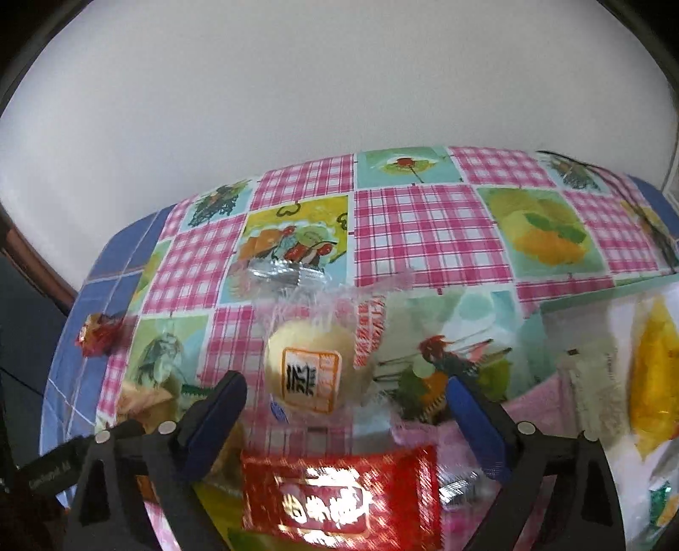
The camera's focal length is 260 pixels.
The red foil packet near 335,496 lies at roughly 100 mm from the camera.
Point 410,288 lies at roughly 182 mm from the camera.
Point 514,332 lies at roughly 148 mm from the camera.
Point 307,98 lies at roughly 248 mm from the camera.
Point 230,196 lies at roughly 302 mm from the camera.
